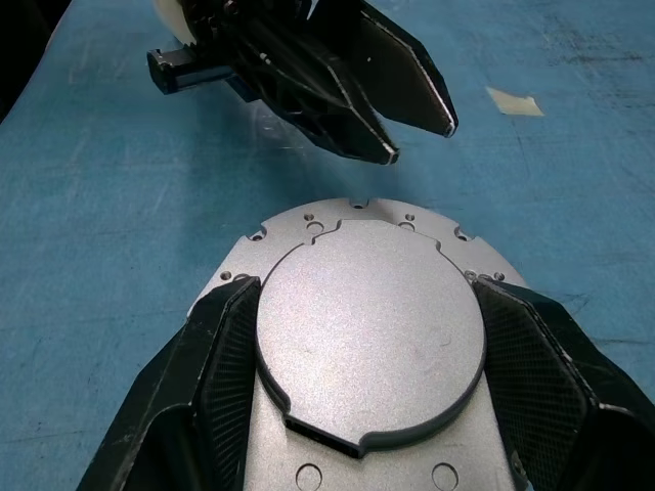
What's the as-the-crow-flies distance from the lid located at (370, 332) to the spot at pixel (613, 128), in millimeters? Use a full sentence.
In the real scene, the lid located at (370, 332) and the spot at pixel (613, 128) are separated by 225 mm, point to point.

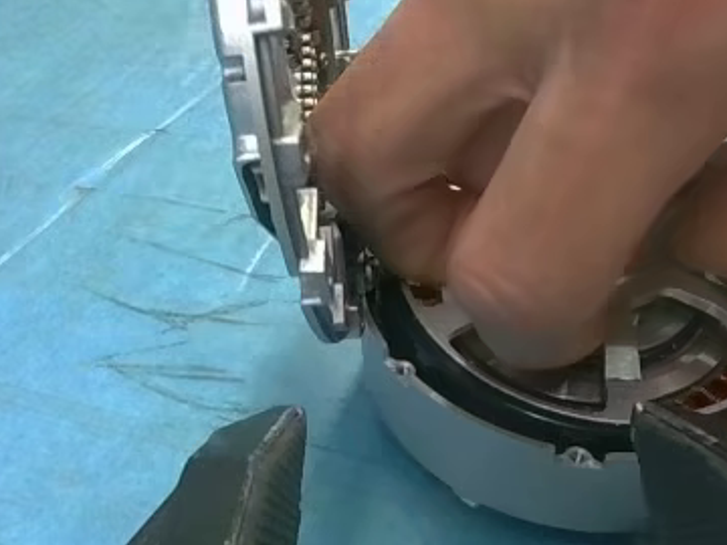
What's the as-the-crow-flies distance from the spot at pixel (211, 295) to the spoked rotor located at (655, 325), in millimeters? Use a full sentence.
In the real scene, the spot at pixel (211, 295) and the spoked rotor located at (655, 325) are separated by 117 mm, point to point.

